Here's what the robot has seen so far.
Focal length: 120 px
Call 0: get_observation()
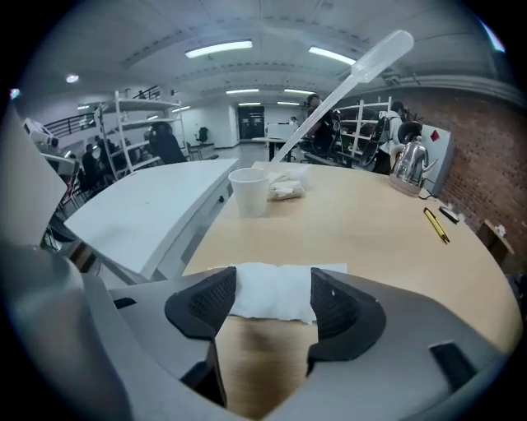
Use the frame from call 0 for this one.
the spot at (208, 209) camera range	12.3 inches
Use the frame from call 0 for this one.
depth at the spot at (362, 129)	99.2 inches
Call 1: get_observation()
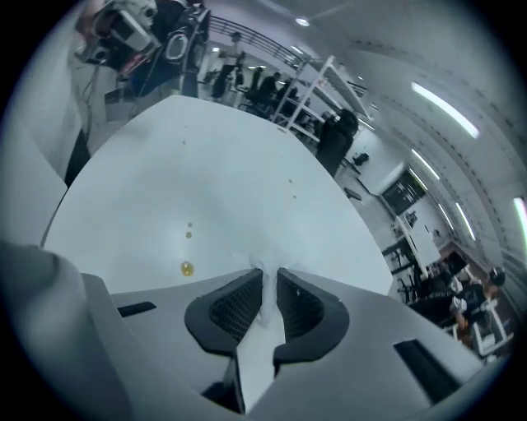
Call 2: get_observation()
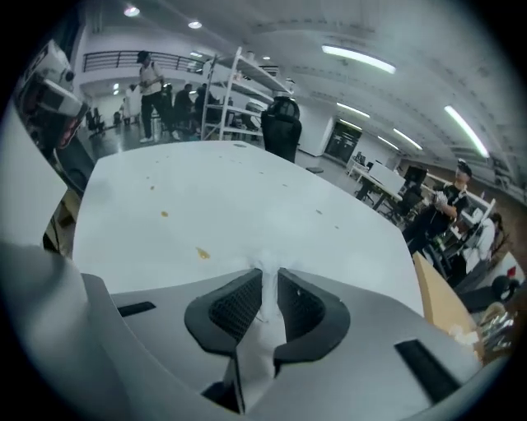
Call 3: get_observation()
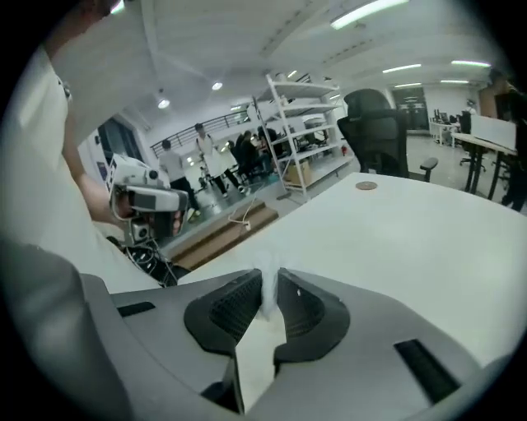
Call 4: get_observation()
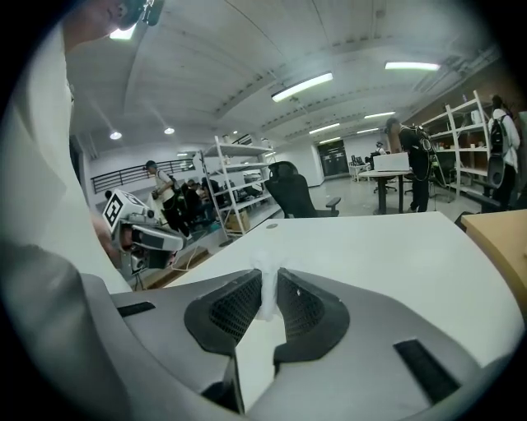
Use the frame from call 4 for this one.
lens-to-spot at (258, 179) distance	125.1 inches
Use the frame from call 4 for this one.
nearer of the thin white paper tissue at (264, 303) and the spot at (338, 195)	the thin white paper tissue at (264, 303)
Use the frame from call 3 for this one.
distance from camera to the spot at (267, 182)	108.6 inches
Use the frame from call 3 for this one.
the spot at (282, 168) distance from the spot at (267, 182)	18.8 inches
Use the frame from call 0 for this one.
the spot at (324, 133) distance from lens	68.0 inches
